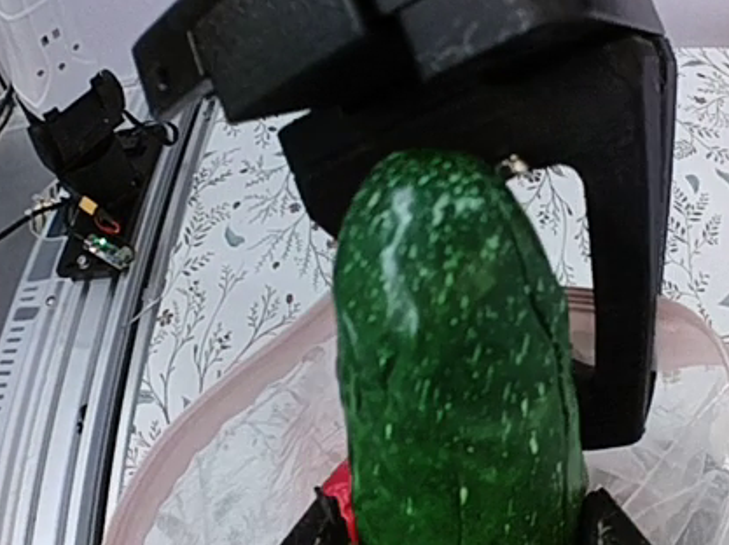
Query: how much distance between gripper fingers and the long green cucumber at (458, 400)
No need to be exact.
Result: 4 cm
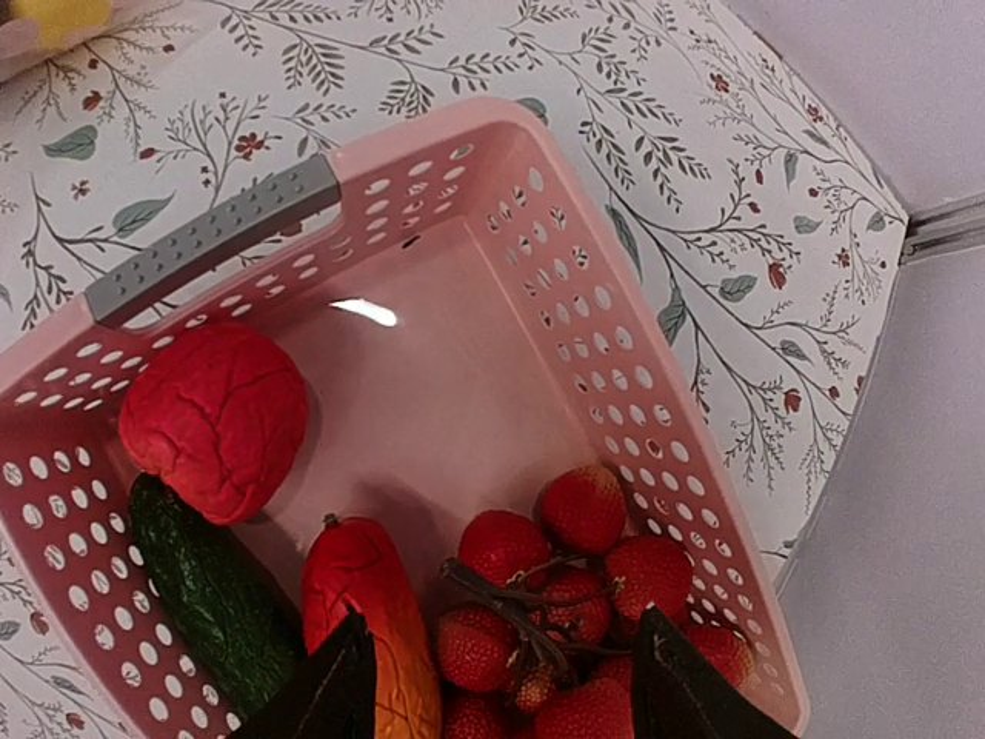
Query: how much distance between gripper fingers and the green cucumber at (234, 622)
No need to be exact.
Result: 12 cm
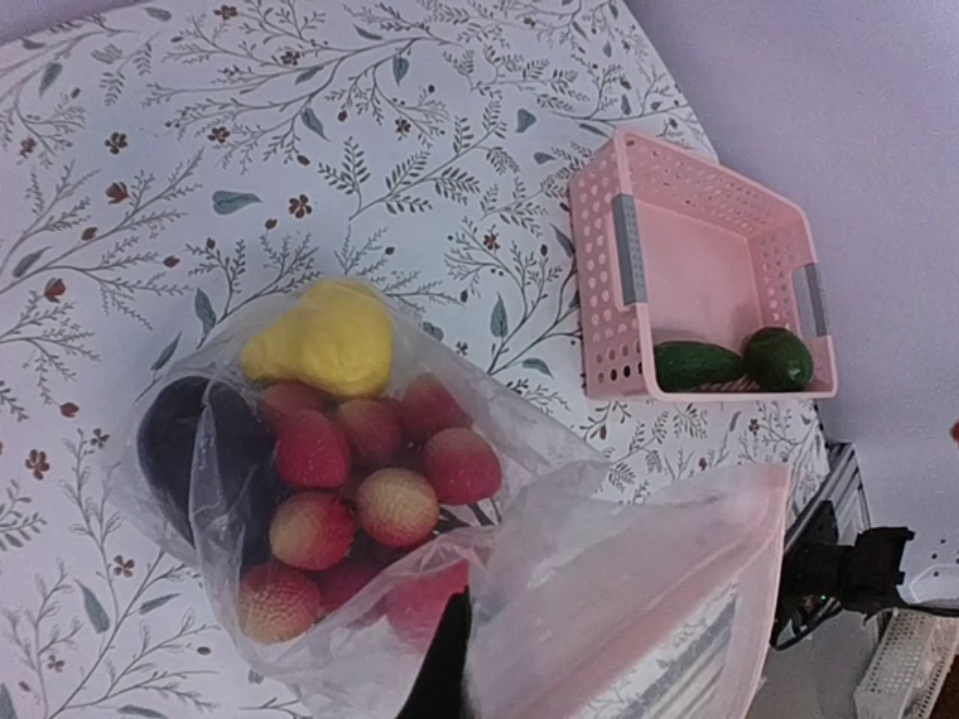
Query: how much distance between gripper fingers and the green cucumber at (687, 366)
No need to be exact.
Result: 34 cm
